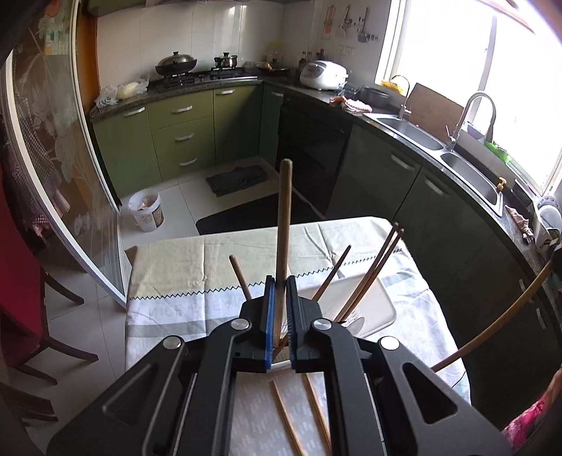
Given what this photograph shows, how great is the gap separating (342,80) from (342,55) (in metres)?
0.346

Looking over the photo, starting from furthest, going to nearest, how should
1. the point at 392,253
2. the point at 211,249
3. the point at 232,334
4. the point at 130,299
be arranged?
the point at 392,253 > the point at 211,249 > the point at 130,299 > the point at 232,334

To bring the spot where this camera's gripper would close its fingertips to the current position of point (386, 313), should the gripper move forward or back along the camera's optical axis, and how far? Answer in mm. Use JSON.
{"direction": "forward", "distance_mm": 56}

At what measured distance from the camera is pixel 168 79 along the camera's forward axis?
3.872 ft

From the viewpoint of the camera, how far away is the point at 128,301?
0.305m

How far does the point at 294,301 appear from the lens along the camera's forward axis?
94mm

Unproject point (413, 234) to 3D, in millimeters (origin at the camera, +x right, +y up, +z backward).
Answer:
(620, -20, -860)

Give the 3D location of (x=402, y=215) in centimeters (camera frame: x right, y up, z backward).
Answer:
(57.0, 6.6, -88.9)

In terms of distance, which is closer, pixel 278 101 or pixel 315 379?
pixel 315 379

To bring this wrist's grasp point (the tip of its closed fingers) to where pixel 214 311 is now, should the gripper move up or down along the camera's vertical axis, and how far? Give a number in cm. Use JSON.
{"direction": "down", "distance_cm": 9.9}

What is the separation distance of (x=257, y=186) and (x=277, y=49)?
144.5 cm

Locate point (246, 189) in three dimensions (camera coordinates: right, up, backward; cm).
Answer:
(-25.6, 31.5, -166.1)

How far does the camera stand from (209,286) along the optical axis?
1.165ft

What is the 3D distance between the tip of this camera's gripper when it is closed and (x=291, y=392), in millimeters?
234

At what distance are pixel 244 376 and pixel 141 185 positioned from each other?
1656 mm

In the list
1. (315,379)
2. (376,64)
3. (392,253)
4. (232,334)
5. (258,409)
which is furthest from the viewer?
(376,64)

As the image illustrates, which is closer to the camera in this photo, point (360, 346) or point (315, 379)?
point (360, 346)

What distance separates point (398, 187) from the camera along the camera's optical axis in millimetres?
854

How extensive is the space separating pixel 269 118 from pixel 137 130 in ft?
3.197

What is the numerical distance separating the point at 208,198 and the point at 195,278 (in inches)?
51.48

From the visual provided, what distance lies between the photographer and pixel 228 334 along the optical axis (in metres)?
0.072

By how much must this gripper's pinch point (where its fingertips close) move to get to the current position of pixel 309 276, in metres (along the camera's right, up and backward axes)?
(0.056, -0.052, -0.257)

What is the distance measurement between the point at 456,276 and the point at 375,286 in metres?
0.855

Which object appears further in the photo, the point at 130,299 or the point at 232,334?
the point at 130,299

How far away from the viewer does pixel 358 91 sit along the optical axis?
3.759 feet

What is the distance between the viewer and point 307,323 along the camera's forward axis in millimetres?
82

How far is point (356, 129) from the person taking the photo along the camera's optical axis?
3.010 ft
